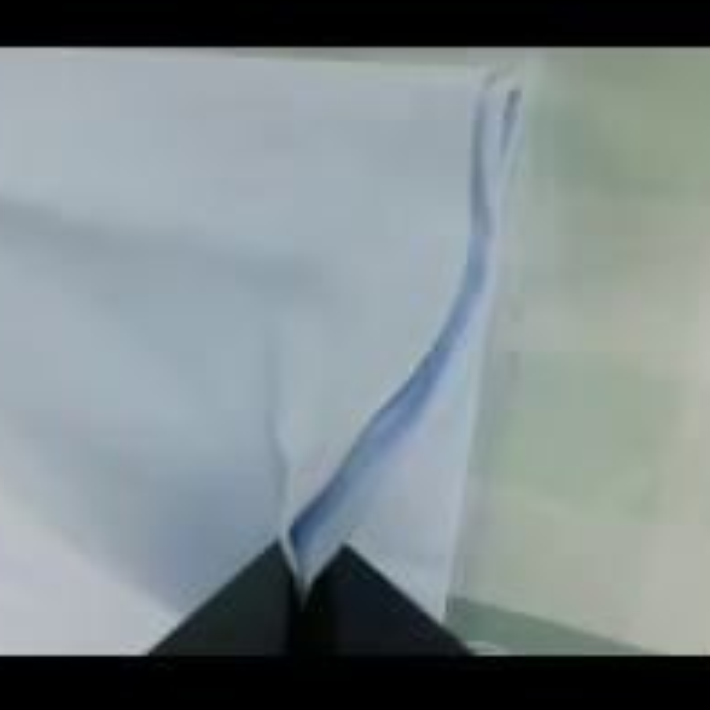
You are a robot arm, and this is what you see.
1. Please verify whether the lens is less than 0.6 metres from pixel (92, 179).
Yes
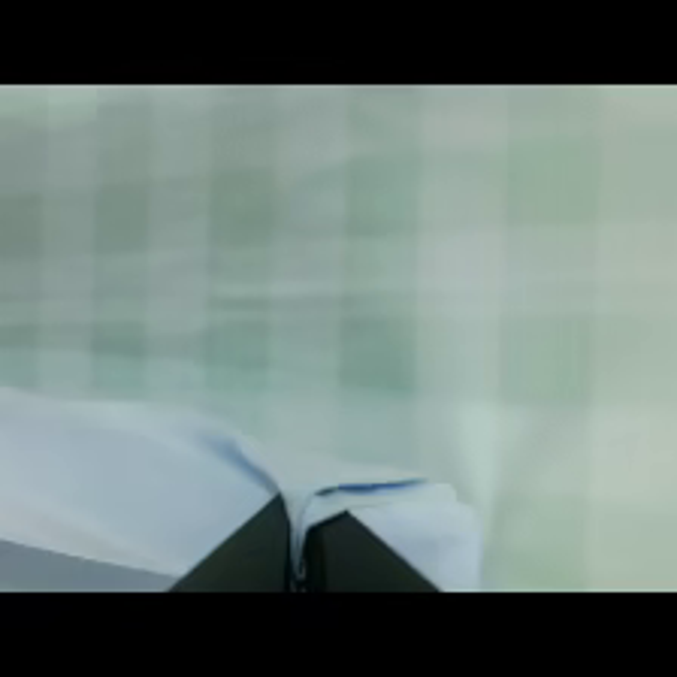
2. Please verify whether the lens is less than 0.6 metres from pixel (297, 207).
Yes
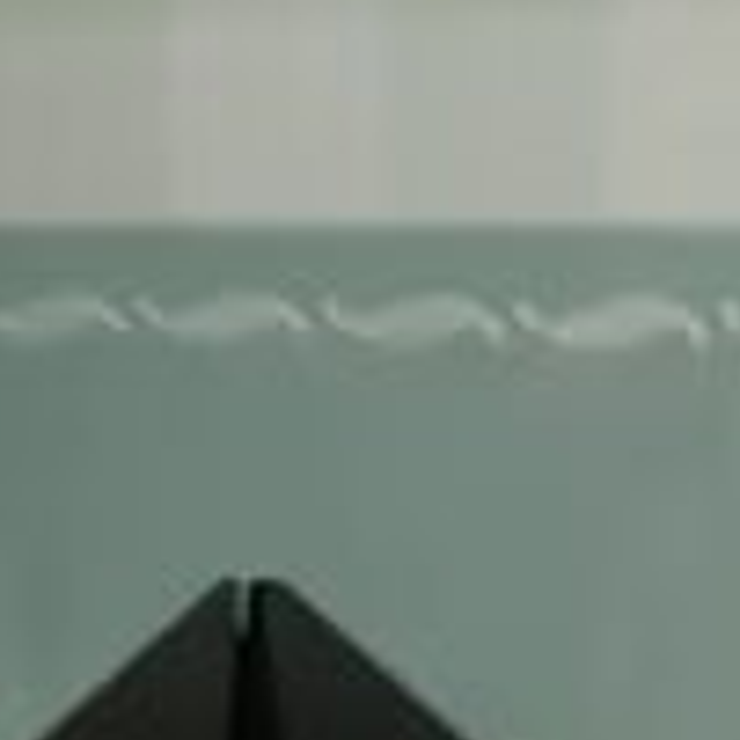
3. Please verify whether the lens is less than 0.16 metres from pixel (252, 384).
No
